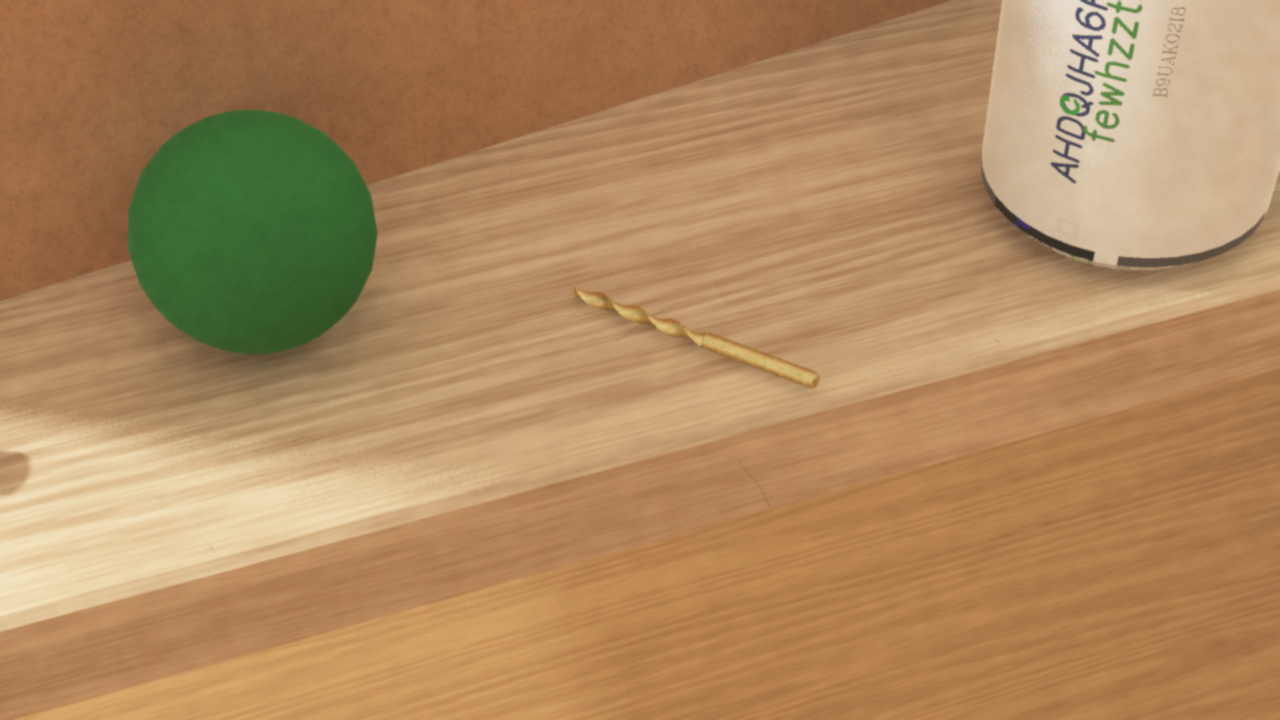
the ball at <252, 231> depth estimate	0.330 m.
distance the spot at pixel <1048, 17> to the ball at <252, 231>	0.163 m.
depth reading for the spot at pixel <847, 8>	0.442 m.
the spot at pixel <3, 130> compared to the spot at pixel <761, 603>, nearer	The spot at pixel <3, 130>.
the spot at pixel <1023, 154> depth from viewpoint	0.367 m.
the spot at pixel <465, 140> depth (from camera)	0.412 m.
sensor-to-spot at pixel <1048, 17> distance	0.342 m.
